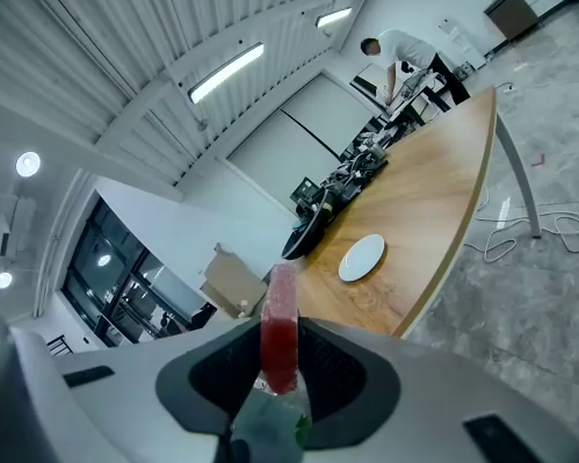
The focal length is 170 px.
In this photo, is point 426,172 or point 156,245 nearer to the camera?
point 426,172

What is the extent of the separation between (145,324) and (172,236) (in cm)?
253.4

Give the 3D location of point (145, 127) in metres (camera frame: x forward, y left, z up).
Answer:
(1.601, 1.763, 1.319)

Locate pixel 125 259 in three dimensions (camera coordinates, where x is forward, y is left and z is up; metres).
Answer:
(3.276, 4.001, -0.664)

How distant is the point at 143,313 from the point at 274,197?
4.302 metres

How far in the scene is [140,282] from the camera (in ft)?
10.811

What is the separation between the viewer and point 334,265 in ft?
1.914

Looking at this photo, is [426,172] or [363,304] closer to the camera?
[363,304]

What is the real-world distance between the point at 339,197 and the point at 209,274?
3.081m

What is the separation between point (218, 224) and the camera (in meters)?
3.321

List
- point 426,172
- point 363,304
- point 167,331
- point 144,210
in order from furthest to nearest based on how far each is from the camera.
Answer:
point 144,210, point 167,331, point 426,172, point 363,304

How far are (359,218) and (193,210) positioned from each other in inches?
133.89

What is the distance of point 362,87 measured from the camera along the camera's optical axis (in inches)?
138.25

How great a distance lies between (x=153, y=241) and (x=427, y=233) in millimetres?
4177

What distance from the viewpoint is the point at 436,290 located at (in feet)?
0.825

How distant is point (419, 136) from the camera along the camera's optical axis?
67.3cm

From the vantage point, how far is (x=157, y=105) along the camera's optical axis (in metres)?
1.499

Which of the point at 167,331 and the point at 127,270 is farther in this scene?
the point at 127,270

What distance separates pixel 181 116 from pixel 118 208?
8.858ft

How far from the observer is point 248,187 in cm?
342.2

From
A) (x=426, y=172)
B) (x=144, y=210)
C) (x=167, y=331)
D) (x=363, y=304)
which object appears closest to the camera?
(x=363, y=304)

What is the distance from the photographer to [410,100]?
5.080 feet

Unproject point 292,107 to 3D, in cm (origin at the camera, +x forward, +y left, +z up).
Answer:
(371.5, -10.9, 297.3)
